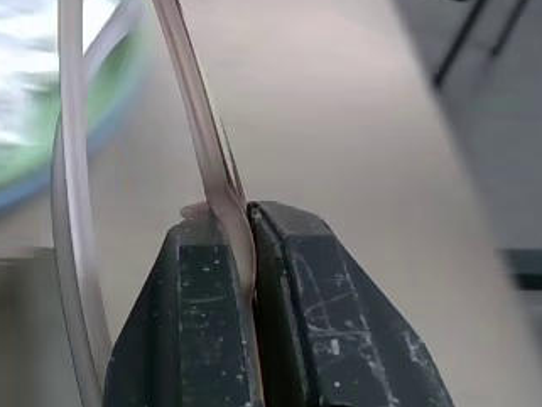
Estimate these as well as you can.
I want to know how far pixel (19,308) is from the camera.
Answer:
roughly 18.7cm
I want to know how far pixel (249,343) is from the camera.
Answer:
roughly 7.0cm
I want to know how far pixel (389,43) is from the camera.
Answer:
roughly 30.6cm
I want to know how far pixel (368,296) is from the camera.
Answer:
roughly 7.6cm
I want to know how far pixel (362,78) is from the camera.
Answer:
roughly 28.7cm
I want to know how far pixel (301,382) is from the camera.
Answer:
roughly 6.6cm
